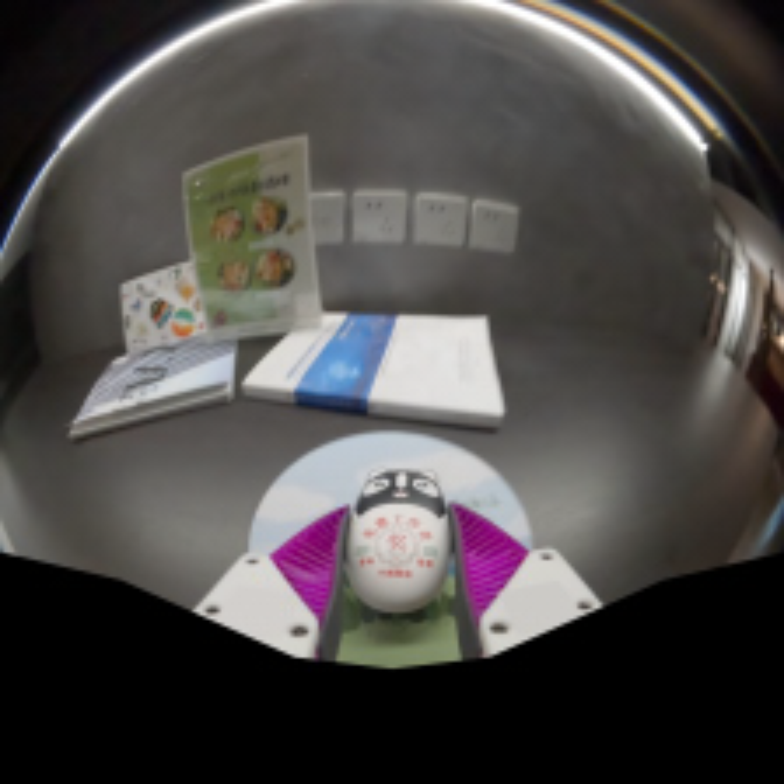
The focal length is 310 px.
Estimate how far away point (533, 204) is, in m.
0.45
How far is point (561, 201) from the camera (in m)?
0.44
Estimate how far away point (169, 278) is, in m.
0.43
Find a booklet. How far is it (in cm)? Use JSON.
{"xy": [432, 369], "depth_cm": 37.1}
